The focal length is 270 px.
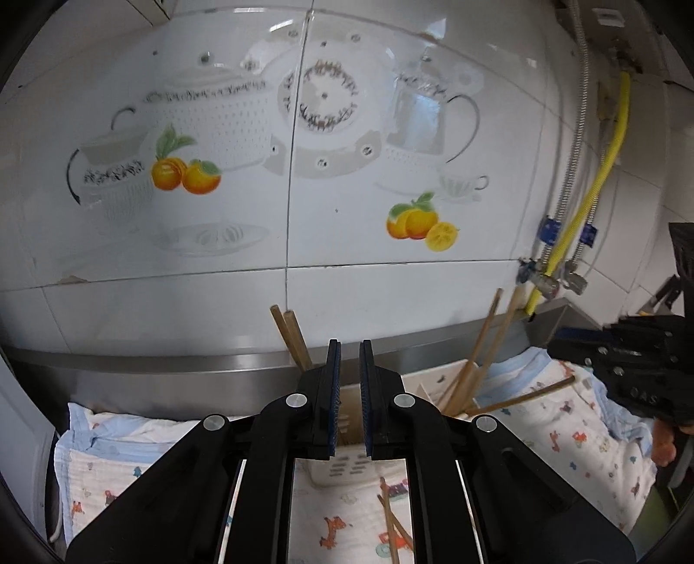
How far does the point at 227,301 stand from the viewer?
0.254 metres

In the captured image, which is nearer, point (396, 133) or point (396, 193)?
point (396, 133)

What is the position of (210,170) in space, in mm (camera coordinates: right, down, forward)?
(-116, -92, 188)

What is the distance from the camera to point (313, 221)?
0.243 m

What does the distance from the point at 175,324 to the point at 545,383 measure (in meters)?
0.643

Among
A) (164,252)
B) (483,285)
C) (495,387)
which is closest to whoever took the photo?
(164,252)

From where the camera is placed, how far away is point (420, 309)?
349mm

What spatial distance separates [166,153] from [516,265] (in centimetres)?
48.4

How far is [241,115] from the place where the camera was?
0.173m

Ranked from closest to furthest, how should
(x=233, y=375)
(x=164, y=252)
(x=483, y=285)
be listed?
(x=164, y=252), (x=233, y=375), (x=483, y=285)

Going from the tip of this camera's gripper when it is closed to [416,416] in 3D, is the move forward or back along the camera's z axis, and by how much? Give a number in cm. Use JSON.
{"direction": "back", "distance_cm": 6.2}

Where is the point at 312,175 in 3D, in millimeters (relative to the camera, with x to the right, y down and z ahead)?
(-32, -92, 221)

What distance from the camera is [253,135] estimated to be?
0.609ft

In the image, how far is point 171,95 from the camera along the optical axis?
14.1 centimetres

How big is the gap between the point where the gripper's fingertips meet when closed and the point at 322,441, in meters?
0.068

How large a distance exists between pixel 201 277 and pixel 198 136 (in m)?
0.132

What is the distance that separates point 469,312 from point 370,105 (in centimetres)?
33.0

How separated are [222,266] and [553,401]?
59.5 cm

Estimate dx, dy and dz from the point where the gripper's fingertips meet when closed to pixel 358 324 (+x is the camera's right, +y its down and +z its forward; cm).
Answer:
(1.0, 1.9, 19.5)

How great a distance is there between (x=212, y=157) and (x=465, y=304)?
375 mm

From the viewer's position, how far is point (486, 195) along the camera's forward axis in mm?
289

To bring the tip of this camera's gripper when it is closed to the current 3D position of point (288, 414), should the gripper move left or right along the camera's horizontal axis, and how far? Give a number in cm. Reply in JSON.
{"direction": "left", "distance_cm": 1.7}

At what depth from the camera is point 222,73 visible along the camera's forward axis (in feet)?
0.484

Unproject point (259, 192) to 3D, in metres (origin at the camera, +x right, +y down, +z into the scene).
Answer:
(-0.078, -0.076, 0.213)

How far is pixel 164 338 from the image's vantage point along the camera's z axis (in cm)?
24.8

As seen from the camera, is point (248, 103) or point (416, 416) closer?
point (416, 416)

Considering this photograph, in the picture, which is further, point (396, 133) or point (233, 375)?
point (233, 375)
